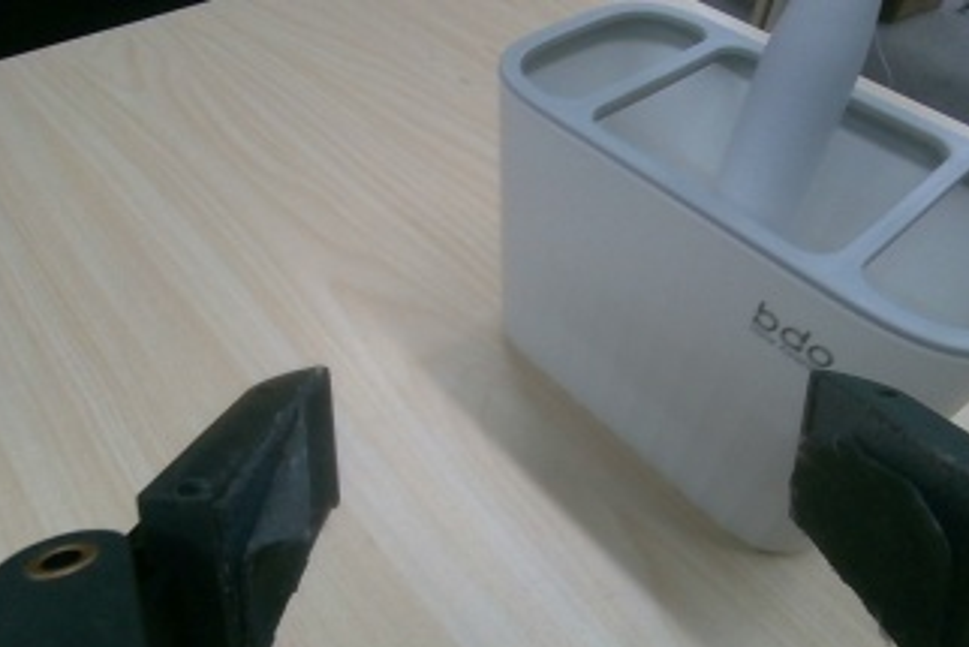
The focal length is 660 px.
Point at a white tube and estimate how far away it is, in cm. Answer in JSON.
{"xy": [817, 49], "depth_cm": 14.5}
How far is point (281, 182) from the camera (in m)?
0.32
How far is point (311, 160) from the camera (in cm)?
33.3
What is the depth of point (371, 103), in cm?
36.6
